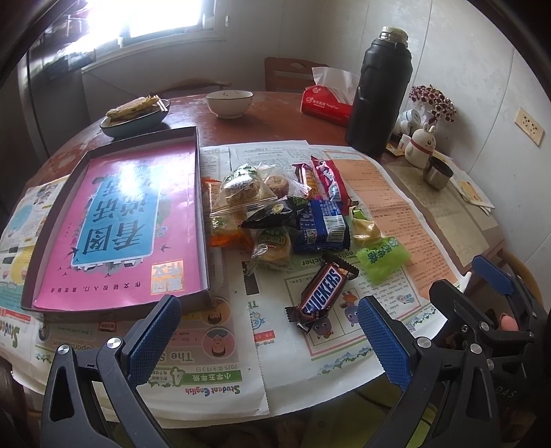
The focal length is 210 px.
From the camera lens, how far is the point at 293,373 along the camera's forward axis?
0.141 metres

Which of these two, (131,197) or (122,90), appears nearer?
(131,197)

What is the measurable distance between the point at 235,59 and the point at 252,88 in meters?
0.239

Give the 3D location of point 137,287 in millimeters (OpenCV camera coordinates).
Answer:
(-121, 47, 161)

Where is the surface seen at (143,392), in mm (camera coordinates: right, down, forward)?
(-101, 122, 110)

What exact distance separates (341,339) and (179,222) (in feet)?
0.648

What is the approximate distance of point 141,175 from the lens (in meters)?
0.262

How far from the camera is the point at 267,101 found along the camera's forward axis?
0.581 meters

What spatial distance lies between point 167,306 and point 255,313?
0.093 meters

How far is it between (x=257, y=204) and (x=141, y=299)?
13.6cm

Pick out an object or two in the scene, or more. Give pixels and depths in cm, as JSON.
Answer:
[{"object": "shallow box", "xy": [114, 227], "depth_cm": 19.8}, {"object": "chocolate bar", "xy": [322, 293], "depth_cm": 17.1}, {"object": "round wooden table", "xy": [282, 114], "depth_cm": 49.7}]

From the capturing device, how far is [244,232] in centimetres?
19.7

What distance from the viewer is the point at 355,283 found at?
20.0cm

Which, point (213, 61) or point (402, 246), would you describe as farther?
point (213, 61)

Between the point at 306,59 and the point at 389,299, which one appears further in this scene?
the point at 306,59

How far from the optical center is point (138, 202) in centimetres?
22.5

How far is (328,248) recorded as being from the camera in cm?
21.2

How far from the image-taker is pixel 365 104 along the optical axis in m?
0.329
